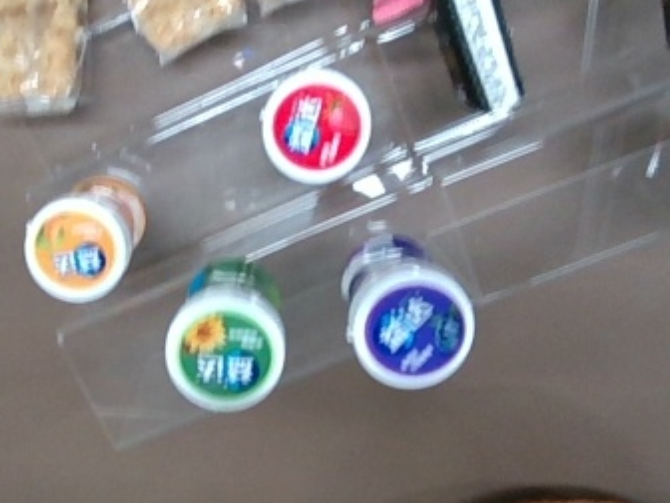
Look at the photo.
Input: Does the camera see the spot at pixel (443, 360) at a greater distance than the spot at pixel (106, 498)?
(A) No (B) Yes
Output: (A) No
Input: When you look at this photo, can you tell me which of the two, the spot at pixel (240, 80) or the spot at pixel (589, 424), is positioned farther away from the camera that took it?
(A) the spot at pixel (240, 80) (B) the spot at pixel (589, 424)
Output: (B) the spot at pixel (589, 424)
Input: How far off is the spot at pixel (615, 96) from whoever took this picture?
(A) 288mm (B) 146mm (C) 569mm (D) 1123mm
Output: (C) 569mm
Input: Estimate how far from the lens the spot at pixel (593, 80) is.
(A) 1746mm (B) 565mm (C) 993mm
Output: (B) 565mm
Input: What distance separates the spot at pixel (615, 96) from the spot at pixel (240, 80)?
(A) 264mm (B) 143mm
Output: (A) 264mm
Input: What distance separates the spot at pixel (569, 322) from the camera?
(A) 609mm (B) 1136mm
Output: (A) 609mm
